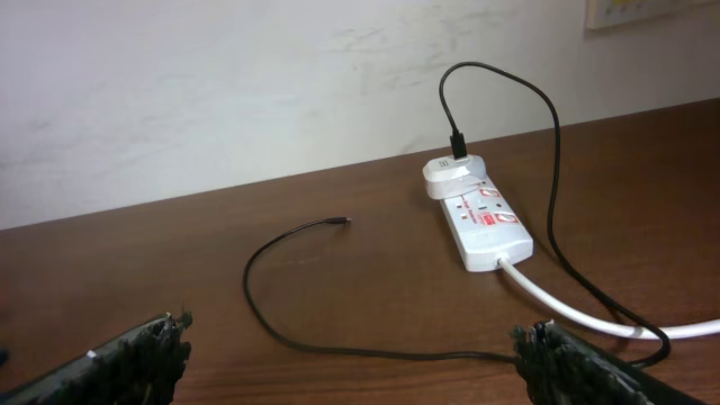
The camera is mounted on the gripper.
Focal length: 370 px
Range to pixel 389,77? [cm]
57.0 cm, roughly.
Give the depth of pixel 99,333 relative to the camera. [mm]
I'd estimate 387 mm.
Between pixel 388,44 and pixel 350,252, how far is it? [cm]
It comes to 32.5 cm.
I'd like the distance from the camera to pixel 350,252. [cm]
Depth: 42.1 cm.
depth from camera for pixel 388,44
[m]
Depth: 0.547 m.
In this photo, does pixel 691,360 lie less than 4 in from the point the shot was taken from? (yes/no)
No
